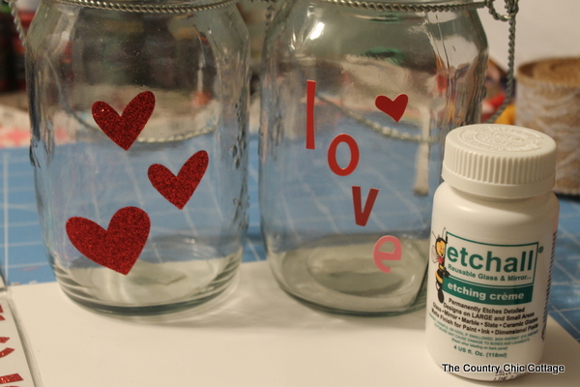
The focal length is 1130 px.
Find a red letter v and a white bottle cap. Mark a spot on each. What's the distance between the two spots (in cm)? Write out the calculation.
Red letter v: pixel (367, 205), depth ≈ 50.5 cm
White bottle cap: pixel (499, 161), depth ≈ 43.3 cm
Offset in the image plane ≈ 4.9 cm
Depth offset = 50.5 − 43.3 = 7.2 cm
Total distance = √(offset in the image plane² + depth offset²) = √(4.9² + 7.2²) = 8.7 cm
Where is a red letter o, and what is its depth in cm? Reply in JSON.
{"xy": [353, 155], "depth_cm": 50.3}
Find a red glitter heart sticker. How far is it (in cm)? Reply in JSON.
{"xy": [112, 239], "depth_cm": 50.4}
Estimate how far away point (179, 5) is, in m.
0.484
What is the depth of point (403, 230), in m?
0.529
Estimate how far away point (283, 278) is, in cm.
53.7
